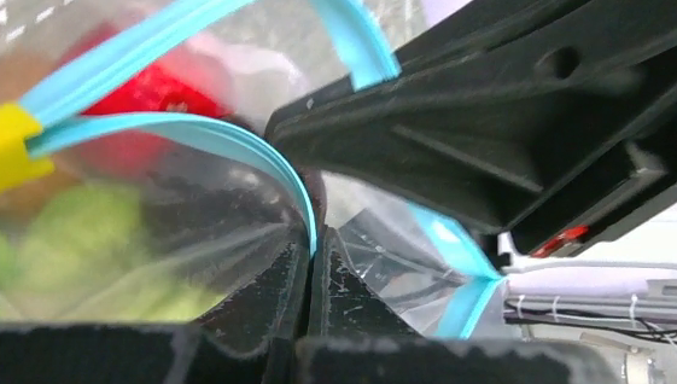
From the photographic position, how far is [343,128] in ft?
0.45

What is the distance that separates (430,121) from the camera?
138mm

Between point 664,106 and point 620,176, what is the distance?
21 millimetres

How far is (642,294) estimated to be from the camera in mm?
746

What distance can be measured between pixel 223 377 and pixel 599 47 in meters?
0.11

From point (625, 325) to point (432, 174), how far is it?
727 millimetres

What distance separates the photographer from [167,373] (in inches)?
1.29

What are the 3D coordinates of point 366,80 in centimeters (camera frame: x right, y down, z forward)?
(0.7, -3.0, 13.8)

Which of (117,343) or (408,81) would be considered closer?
(117,343)

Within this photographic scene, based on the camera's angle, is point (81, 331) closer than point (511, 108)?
Yes

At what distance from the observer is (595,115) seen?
0.432 ft

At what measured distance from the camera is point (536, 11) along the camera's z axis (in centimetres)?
12.3

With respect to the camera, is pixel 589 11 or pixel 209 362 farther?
pixel 589 11

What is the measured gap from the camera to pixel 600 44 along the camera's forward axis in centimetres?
11.2

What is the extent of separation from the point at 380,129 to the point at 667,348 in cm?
78.9

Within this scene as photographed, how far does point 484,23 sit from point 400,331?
0.09m

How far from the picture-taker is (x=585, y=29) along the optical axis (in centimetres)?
11.4

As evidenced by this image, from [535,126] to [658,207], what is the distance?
40mm

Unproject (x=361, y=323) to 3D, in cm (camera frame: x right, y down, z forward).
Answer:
(0.4, 2.0, 8.1)

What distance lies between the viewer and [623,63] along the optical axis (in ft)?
0.36

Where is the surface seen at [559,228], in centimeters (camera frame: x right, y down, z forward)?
(6.4, 1.1, 15.1)

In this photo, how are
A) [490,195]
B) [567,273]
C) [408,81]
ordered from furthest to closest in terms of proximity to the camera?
[567,273]
[490,195]
[408,81]

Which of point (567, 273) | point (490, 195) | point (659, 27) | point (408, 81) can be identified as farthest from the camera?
point (567, 273)
